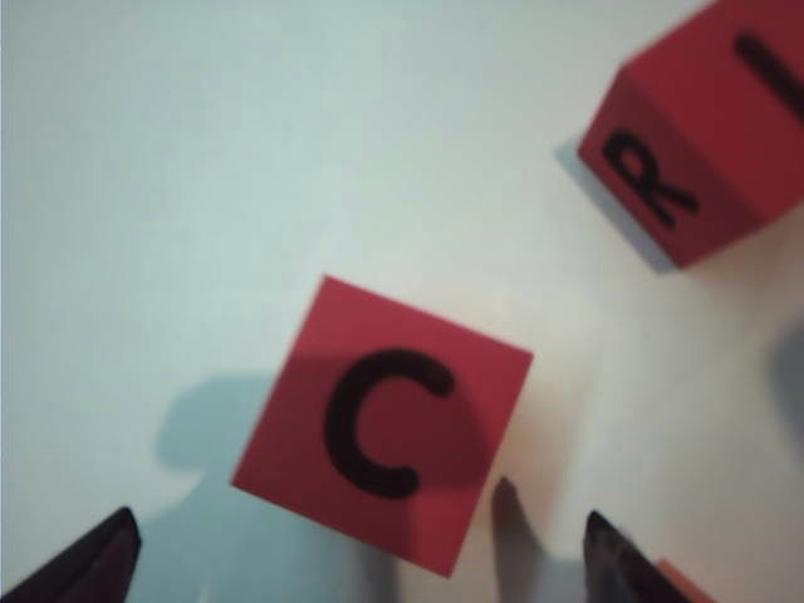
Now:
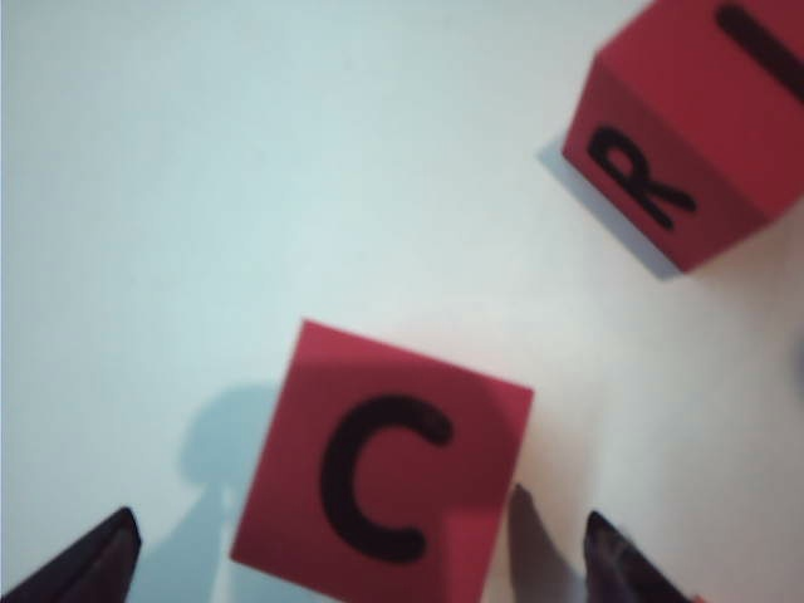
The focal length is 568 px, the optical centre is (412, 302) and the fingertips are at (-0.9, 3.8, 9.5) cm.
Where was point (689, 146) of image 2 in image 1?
[697, 152]
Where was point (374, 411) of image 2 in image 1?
[382, 361]
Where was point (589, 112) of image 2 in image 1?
[608, 117]
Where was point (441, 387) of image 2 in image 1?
[447, 344]
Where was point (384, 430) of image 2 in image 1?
[389, 379]
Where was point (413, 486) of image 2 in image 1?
[412, 431]
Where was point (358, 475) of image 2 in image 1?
[361, 418]
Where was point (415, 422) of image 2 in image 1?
[419, 374]
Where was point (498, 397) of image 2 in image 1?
[499, 358]
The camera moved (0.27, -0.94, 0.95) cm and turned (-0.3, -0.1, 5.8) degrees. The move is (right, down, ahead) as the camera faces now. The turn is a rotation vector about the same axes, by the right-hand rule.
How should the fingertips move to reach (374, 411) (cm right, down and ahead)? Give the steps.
Same point in image 1: (382, 361)
Lens distortion: small
With the camera's turn undone = (382, 361) rotated by (0.3, 0.1, -5.8) degrees = (389, 361)
Disparity in y = 361 - 411 = -50 px
Pixels from centre = 361 - 302 = 59 px
Depth = (focal length * move down - pixels from centre * move ahead) / disparity = (568 * (-0.94) - 59 * 0.95) / (-50) = (-533.92 - 56.05) / (-50) = -589.97 / (-50) = 11.8 cm
Right of the camera = (x - centre x) * depth / focal length = (374 - 412) * 11.8 / 568 = -0.8 cm
Down from the camera = (y - centre y) * depth / focal length = (411 - 302) * 11.8 / 568 = 2.3 cm
Offset = (right, down, depth) - fingertips = (-0.8, 2.3, 11.8) - (-0.9, 3.8, 9.5) = (0.1, -1.5, 2.3) cm
Between the fingers? no
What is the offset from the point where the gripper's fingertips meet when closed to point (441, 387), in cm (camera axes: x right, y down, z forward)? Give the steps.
Same point in image 1: (447, 344)
Lens distortion: small
With the camera's turn undone = (447, 344) rotated by (0.3, 0.1, -5.8) degrees = (452, 337)
Disparity in y = 337 - 387 = -50 px
Pixels from centre = 337 - 302 = 35 px
Depth = (focal length * move down - pixels from centre * move ahead) / disparity = (568 * (-0.94) - 35 * 0.95) / (-50) = (-533.92 - 33.25) / (-50) = -567.17 / (-50) = 11.3 cm
Right of the camera = (x - centre x) * depth / focal length = (441 - 412) * 11.3 / 568 = 0.6 cm
Down from the camera = (y - centre y) * depth / focal length = (387 - 302) * 11.3 / 568 = 1.7 cm
Offset = (right, down, depth) - fingertips = (0.6, 1.7, 11.3) - (-0.9, 3.8, 9.5) = (1.5, -2.1, 1.8) cm
Between the fingers? no
